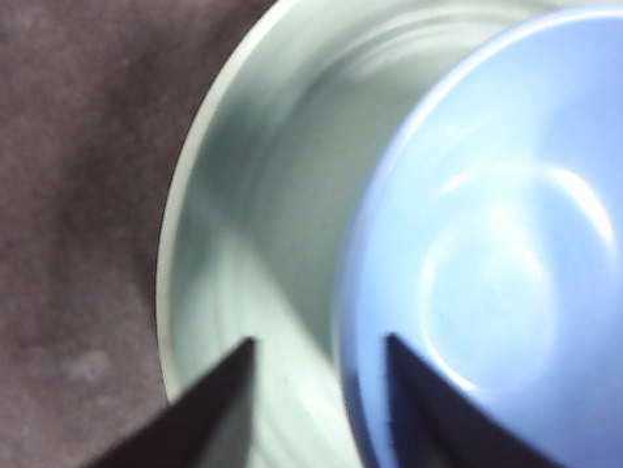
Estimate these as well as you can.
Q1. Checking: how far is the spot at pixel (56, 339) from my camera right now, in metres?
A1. 0.157 metres

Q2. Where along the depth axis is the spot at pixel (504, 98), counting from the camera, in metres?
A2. 0.148 metres

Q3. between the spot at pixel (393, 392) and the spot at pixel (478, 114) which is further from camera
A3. the spot at pixel (478, 114)

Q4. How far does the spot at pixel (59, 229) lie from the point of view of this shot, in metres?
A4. 0.157 metres

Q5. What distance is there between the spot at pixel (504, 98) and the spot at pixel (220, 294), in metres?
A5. 0.088 metres

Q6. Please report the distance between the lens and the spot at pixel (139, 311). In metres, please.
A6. 0.162 metres

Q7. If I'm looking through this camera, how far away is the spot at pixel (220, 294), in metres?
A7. 0.153 metres

